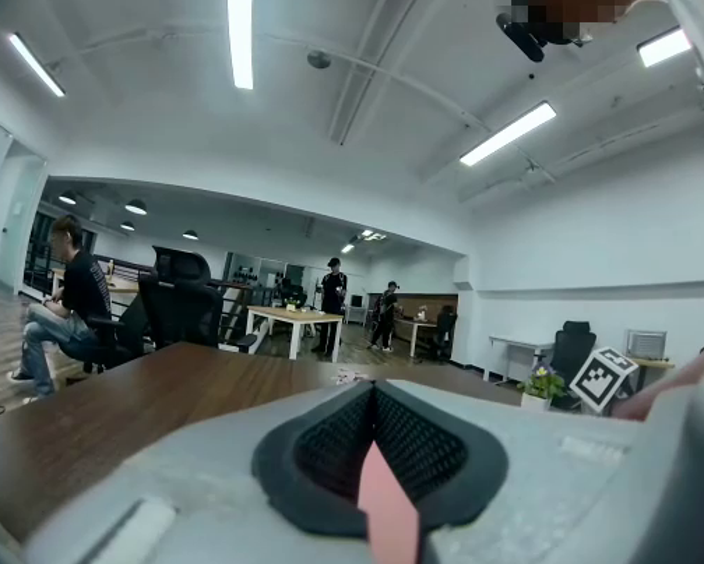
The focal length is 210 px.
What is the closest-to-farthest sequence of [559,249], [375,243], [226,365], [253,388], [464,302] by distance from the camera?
[253,388], [226,365], [559,249], [464,302], [375,243]

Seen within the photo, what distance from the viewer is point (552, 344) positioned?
1.931 m

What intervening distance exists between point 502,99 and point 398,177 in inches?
75.09

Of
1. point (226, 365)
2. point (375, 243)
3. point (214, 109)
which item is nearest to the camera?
point (226, 365)

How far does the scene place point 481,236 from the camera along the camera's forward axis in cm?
340.8

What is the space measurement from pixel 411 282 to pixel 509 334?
2.994 m

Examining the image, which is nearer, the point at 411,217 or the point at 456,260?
the point at 411,217

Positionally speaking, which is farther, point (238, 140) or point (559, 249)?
point (238, 140)

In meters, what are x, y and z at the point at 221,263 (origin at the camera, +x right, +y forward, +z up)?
(-3.146, 4.627, 0.430)

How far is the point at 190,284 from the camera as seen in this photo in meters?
0.833

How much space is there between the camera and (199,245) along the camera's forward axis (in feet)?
14.515

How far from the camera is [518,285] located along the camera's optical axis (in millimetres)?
2604

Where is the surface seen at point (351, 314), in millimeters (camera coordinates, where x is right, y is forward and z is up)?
(-21, 5532, -876)

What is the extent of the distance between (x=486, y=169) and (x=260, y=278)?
510.2 centimetres

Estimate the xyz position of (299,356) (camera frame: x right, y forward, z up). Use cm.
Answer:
(-82.4, 316.9, -117.2)

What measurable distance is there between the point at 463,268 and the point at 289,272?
3837 mm

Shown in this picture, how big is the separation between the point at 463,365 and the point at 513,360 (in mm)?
971

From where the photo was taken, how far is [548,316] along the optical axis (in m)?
2.179

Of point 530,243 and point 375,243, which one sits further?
point 375,243

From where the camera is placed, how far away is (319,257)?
5.112 m

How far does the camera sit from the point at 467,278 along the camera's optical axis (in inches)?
136.56

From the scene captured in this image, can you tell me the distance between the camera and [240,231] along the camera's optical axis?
456.5 cm

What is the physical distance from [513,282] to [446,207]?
1.734 m
